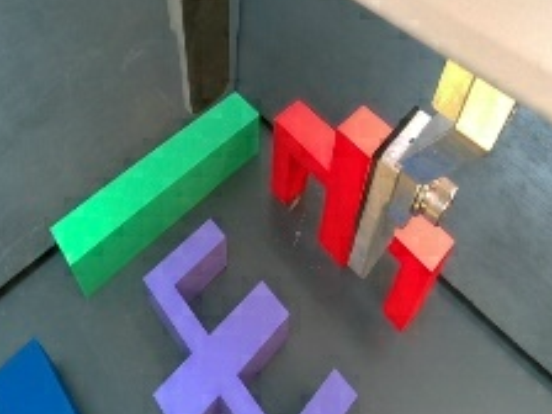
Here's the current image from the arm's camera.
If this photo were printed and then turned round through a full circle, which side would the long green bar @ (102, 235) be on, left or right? left
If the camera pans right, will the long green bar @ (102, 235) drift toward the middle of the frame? no
